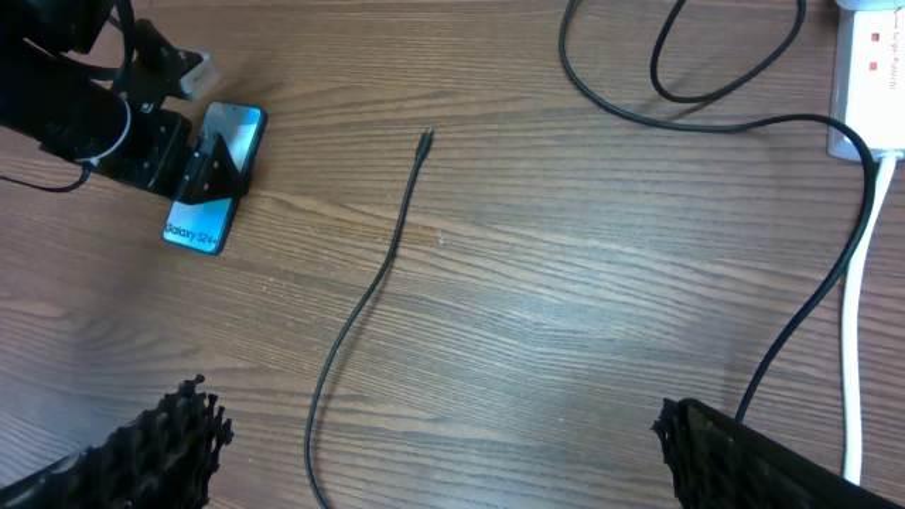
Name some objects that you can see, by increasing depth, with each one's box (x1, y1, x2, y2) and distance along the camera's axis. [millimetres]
- white power cord: [841, 153, 904, 485], 311 mm
- white power adapter: [829, 8, 905, 161], 318 mm
- white power strip: [829, 0, 905, 485], 318 mm
- black charging cable: [304, 129, 434, 509], 417 mm

